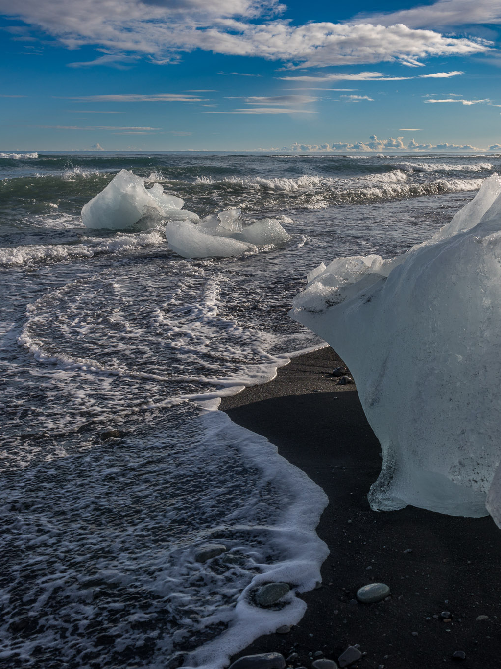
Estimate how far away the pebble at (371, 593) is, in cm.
186.8
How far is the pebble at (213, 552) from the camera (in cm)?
211.3
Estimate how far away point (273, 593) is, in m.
1.896
